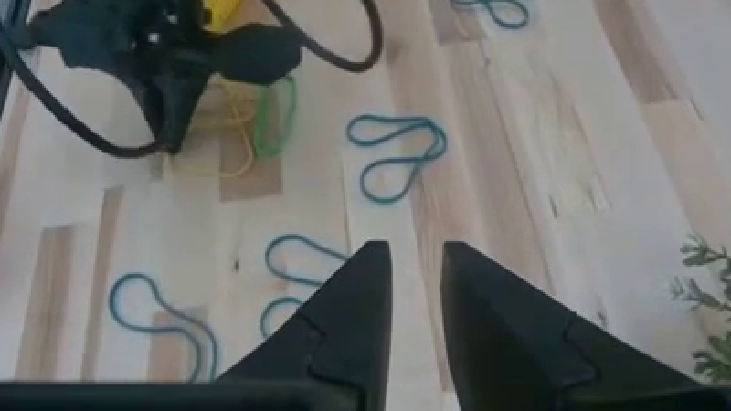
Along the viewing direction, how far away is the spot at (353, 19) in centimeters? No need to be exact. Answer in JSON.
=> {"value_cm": 49}
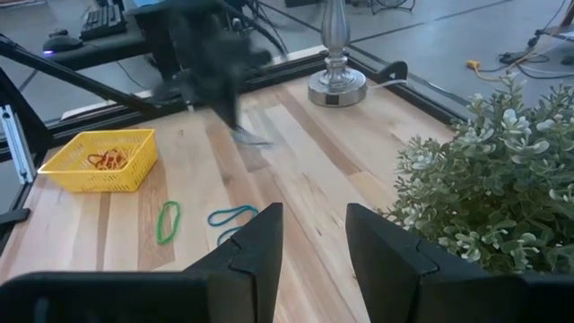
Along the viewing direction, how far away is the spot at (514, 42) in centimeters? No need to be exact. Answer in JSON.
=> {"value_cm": 279}
